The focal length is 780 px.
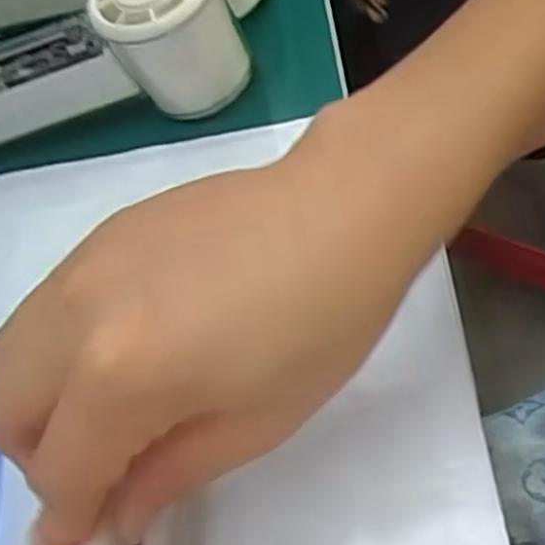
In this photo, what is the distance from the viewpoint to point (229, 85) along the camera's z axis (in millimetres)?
386

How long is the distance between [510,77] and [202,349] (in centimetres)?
12.1

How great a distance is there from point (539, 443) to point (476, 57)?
223 mm

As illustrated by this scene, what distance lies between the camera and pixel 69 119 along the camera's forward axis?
39.1 cm

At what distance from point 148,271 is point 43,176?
223 millimetres

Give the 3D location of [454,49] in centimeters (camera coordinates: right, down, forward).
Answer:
(5.6, -6.8, 23.4)

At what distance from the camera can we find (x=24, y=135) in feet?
1.299

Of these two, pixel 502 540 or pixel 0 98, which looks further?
pixel 0 98

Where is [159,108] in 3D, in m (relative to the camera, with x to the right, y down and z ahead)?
(-0.052, -0.078, 0.387)

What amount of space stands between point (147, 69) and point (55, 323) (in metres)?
0.208

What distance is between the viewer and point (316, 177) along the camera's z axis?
0.207 m

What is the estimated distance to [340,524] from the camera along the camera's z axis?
0.264m

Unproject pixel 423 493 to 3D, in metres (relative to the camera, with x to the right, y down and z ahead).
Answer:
(0.053, 0.078, 0.264)

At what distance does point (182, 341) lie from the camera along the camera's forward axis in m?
0.181

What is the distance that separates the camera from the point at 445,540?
25.3cm

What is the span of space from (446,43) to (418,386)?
0.391 feet

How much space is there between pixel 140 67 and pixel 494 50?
0.195 metres

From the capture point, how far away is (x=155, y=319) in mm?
181

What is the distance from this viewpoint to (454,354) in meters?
0.278

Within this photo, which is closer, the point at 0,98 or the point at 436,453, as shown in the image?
the point at 436,453
